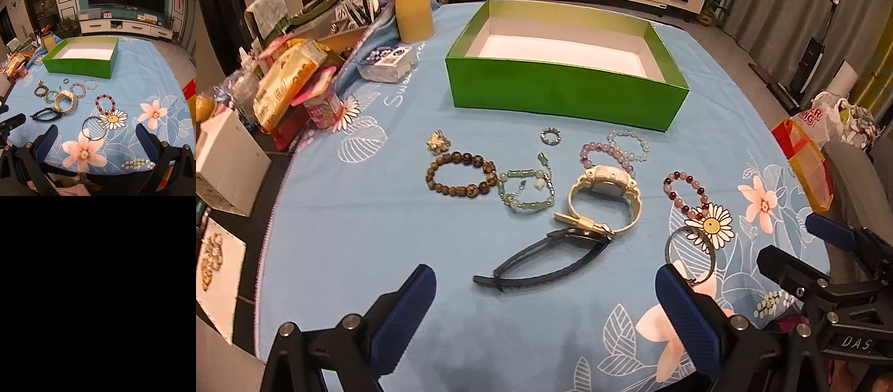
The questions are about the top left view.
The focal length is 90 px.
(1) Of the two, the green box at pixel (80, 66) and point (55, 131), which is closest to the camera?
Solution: point (55, 131)
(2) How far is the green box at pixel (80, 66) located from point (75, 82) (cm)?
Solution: 6.0
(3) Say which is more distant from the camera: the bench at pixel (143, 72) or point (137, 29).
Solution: point (137, 29)
